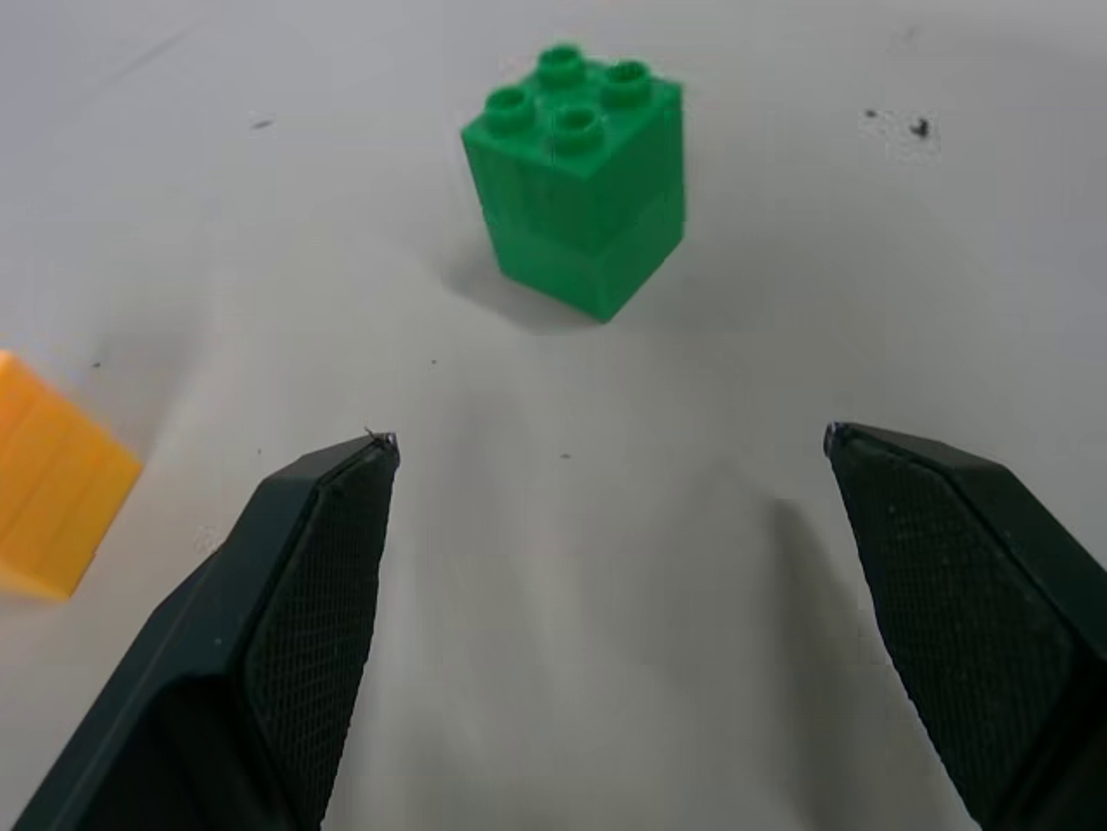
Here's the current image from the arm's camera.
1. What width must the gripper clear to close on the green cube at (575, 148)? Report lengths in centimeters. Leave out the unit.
4.3
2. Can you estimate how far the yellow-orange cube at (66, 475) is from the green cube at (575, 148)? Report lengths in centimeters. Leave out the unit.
11.3
